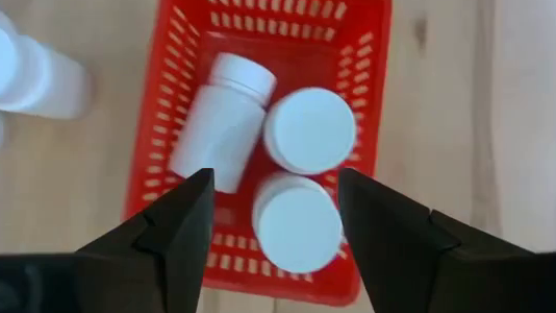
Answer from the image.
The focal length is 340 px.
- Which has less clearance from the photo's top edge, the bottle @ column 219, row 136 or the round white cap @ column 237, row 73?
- The round white cap.
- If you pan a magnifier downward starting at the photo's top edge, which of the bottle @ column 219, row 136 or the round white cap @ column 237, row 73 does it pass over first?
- The round white cap.
